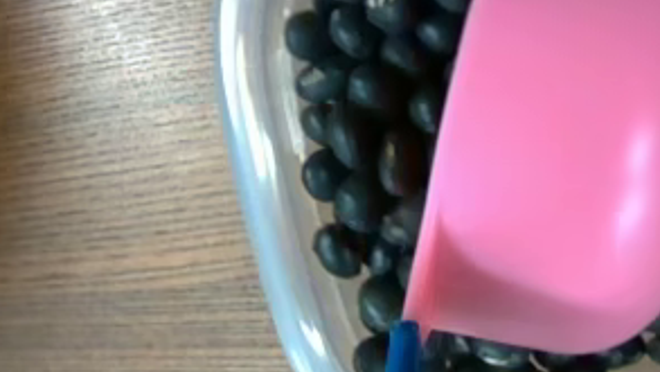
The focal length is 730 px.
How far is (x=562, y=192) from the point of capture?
0.320 ft

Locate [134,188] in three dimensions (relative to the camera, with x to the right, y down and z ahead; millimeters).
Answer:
(-55, 1, 214)

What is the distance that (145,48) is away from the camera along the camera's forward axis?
20.1 cm

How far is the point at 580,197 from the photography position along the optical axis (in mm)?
97

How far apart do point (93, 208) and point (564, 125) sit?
0.16m

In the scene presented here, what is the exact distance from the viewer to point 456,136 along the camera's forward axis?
98mm

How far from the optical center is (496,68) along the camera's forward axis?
9.7 centimetres

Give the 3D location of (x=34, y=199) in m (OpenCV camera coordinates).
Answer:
(-0.087, 0.004, 0.227)

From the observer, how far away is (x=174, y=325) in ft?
0.73

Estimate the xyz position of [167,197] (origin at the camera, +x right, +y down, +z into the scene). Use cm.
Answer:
(-4.5, 0.3, 21.1)

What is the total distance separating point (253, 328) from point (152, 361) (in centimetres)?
3.8

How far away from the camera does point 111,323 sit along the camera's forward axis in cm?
23.0

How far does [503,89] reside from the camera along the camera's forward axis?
0.318ft

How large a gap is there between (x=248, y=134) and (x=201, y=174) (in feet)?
0.31

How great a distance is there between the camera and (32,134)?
221 mm
